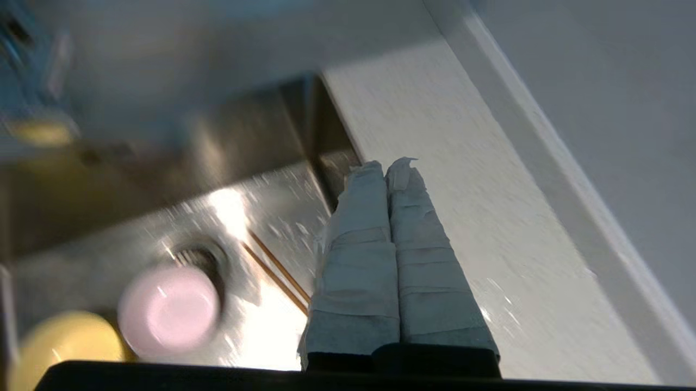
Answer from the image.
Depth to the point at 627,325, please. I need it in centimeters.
31 centimetres
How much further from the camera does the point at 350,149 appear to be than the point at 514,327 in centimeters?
8 centimetres
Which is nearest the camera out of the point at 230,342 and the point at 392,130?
The point at 392,130
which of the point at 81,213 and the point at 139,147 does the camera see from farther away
The point at 81,213
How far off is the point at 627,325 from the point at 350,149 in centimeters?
31 centimetres
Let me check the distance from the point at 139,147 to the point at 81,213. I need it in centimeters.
15 centimetres
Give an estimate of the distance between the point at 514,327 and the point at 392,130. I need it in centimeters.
22 centimetres
